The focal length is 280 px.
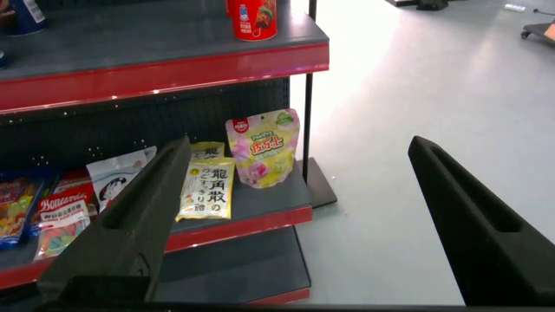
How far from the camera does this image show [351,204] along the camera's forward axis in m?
1.399

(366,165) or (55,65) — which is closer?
(55,65)

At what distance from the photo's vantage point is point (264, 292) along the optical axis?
0.985 meters

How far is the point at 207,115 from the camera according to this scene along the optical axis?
0.833 m

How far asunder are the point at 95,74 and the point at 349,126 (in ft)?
5.252

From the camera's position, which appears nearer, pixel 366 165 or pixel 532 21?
pixel 366 165

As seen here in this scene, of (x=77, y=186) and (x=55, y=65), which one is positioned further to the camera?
(x=77, y=186)

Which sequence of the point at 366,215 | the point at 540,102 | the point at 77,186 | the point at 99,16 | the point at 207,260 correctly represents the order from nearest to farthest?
the point at 99,16 → the point at 77,186 → the point at 207,260 → the point at 366,215 → the point at 540,102

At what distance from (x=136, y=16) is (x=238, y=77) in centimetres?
27.5

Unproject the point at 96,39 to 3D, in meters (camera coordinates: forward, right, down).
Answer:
(0.442, -0.283, -0.185)

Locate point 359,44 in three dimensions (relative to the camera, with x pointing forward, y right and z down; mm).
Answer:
(2570, 729, -1018)

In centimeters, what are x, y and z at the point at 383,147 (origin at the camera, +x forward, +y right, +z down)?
(168.4, 61.9, -5.8)

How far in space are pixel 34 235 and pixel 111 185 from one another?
0.199 metres

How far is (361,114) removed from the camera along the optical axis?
1898 millimetres

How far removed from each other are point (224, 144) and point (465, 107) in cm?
185.6

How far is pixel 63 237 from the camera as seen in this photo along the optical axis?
647mm

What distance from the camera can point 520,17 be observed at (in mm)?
3045

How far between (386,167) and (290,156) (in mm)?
1007

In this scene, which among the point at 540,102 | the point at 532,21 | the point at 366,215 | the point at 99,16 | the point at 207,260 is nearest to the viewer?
the point at 99,16

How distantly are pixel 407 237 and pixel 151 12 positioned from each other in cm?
126.7

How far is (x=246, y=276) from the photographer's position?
1.018 meters

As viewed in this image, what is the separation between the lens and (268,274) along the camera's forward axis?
102.5 centimetres

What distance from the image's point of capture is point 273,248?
1087mm
